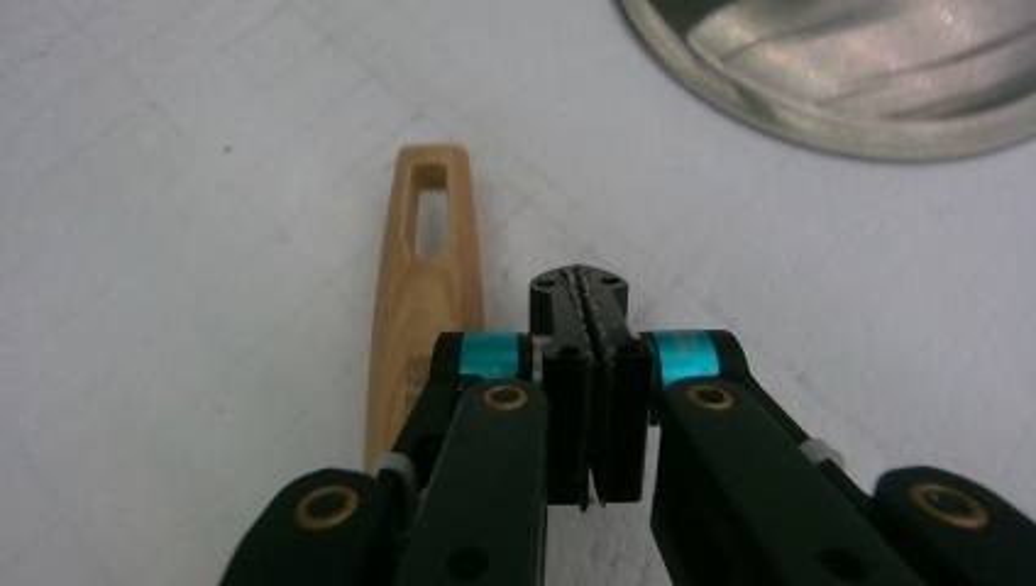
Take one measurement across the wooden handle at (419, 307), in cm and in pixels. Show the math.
Physical size ≈ 2.0 cm
Edges: (376, 305), (481, 312)
Apparent size = √((481 - 376)² + (312 - 305)²) = 105 px
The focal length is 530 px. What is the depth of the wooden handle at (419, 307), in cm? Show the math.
Depth = focal length × physical size / apparent size = 530 × 2.0 / 105 = 10.1 cm
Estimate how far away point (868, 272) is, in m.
0.12
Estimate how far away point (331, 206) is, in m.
0.13
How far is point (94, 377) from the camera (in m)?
0.12
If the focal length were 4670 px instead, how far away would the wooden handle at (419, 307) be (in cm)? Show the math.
Depth = focal length × physical size / apparent size = 4670 × 2.0 / 105 = 89.0 cm
